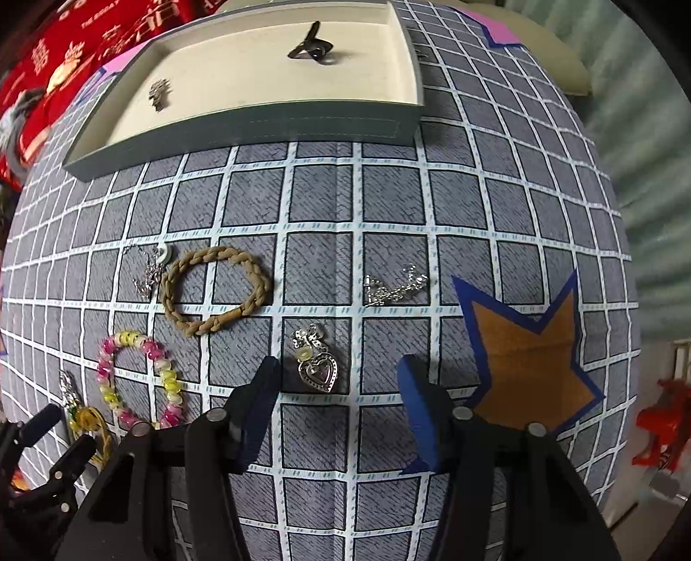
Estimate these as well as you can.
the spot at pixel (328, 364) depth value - 122 millimeters
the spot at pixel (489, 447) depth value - 58 millimeters
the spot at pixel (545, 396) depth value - 119 millimeters
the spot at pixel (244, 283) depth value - 131 millimeters
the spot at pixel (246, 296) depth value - 129 millimeters
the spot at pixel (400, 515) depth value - 104 millimeters
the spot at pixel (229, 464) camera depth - 58 millimeters
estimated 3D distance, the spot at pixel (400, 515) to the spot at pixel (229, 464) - 111 millimeters
